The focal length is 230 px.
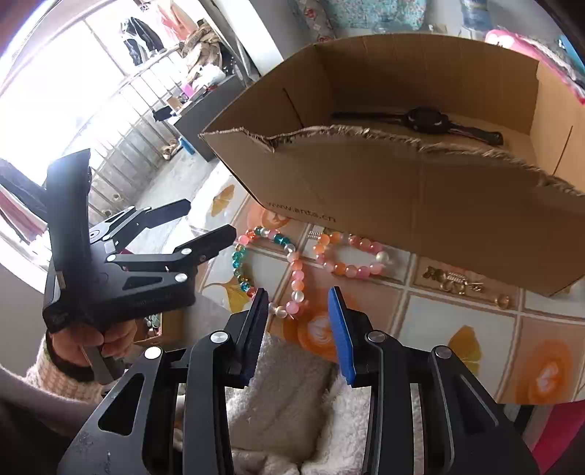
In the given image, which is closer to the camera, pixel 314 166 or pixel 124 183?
pixel 314 166

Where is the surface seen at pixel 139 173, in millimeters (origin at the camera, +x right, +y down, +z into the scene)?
(-1620, -681, 1784)

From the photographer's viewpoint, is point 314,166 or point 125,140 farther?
point 125,140

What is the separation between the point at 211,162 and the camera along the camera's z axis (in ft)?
4.635

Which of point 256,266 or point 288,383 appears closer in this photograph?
point 288,383

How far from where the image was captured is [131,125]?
5.047 feet

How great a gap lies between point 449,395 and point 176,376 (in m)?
0.095

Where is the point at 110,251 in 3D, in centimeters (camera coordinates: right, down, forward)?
(-14.7, 0.9, 12.9)

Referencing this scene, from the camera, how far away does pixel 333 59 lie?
21.5cm

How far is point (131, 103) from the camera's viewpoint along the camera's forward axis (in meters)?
1.443

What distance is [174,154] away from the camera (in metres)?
1.888

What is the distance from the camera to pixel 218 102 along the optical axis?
118.3cm

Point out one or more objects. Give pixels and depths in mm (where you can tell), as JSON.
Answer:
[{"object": "open cardboard box", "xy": [402, 190]}, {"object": "pink-orange bead bracelet", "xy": [347, 255]}, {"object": "multicoloured bead strand", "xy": [237, 263]}, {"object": "black watch", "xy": [424, 119], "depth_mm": 199}]

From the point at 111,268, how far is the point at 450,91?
1.207ft

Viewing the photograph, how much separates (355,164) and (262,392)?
18.3 centimetres

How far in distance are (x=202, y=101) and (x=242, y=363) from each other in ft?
4.930

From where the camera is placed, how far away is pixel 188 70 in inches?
52.49

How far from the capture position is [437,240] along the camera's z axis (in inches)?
4.89
